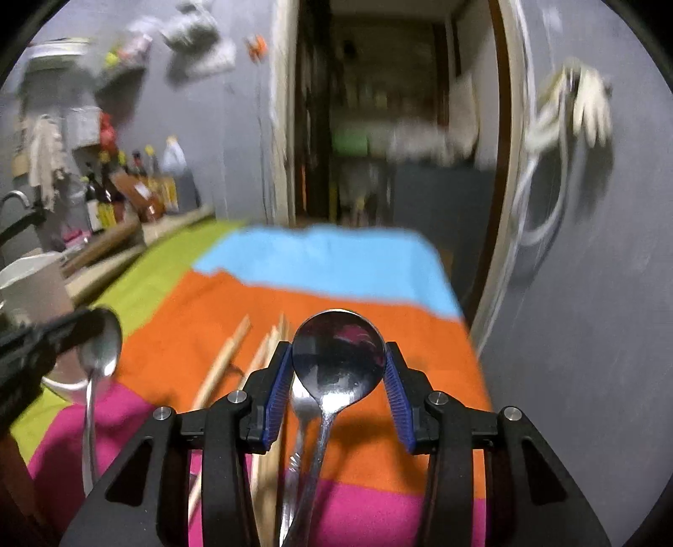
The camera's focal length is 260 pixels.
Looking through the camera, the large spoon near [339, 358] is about 102 millimeters away.
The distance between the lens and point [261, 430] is 65 millimeters.
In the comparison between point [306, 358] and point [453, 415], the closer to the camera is point [453, 415].
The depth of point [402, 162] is 982 millimeters.
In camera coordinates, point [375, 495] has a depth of 110 millimeters.
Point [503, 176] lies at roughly 643 millimeters from the camera.
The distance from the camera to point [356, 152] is 1665 millimeters.
